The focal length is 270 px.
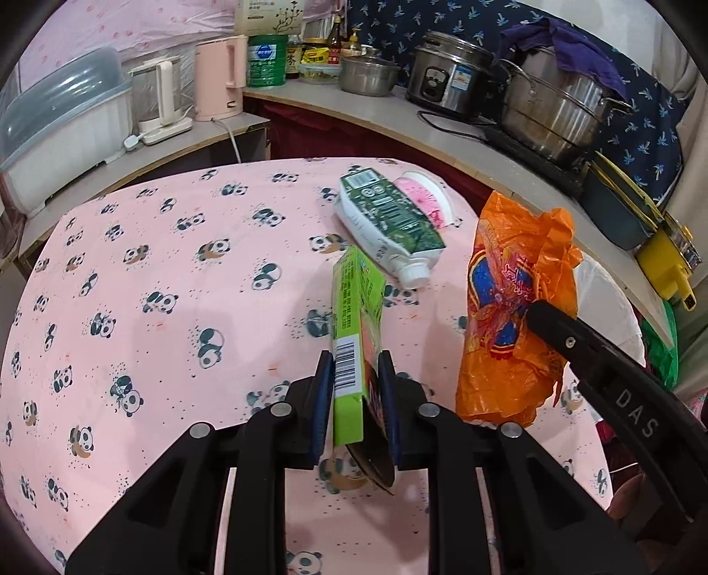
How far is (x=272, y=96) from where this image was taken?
565mm

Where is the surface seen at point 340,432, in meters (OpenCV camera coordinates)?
(-0.005, 0.049, 0.083)

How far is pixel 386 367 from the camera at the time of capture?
102mm

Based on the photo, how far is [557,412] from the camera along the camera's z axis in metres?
0.17

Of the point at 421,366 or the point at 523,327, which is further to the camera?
the point at 421,366

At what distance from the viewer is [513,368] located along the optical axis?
125mm

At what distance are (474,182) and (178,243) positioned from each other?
1.489 feet

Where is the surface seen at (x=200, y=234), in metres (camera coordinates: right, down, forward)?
(-0.167, -0.057, 0.256)

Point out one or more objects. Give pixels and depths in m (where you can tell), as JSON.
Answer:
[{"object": "white cap", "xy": [414, 274], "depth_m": 0.227}, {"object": "pink panda tablecloth", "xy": [176, 274], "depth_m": 0.218}, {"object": "pink kettle", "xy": [221, 79], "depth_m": 0.484}, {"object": "rice cooker", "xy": [451, 74], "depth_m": 0.537}, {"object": "curved counter", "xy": [398, 119], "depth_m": 0.516}, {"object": "plastic container", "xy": [58, 128]}]

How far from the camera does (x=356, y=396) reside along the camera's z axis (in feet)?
0.30

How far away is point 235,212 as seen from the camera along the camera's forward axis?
28.4 centimetres

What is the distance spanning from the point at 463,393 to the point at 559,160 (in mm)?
653

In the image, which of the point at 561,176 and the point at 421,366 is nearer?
the point at 421,366

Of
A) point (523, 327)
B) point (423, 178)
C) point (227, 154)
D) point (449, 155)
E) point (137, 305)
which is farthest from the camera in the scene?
point (227, 154)

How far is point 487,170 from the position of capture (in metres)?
0.41

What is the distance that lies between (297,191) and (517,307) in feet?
0.92

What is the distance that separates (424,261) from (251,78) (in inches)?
31.95

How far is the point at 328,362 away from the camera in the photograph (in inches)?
4.16
